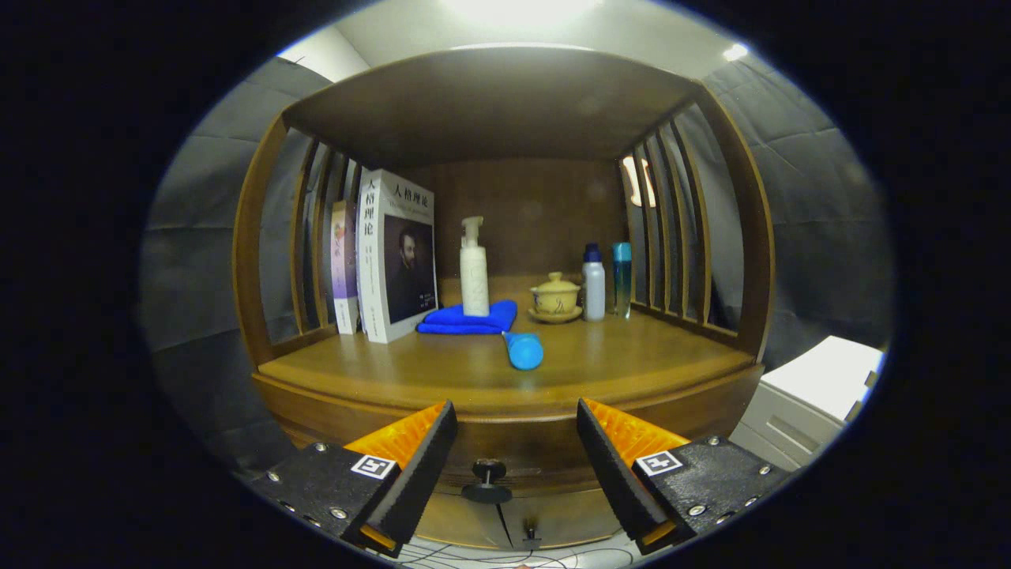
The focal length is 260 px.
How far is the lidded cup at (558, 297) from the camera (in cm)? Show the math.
Physical size ≈ 6.9 cm
Endpoints: (533, 297), (577, 297)
Size in pixels = 577 − 533 = 44 px
Depth = focal length × physical size / size in pixels = 260 × 6.9 / 44 = 40.8 cm
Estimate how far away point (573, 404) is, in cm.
15.9
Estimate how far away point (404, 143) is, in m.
0.35
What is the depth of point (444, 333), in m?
0.36
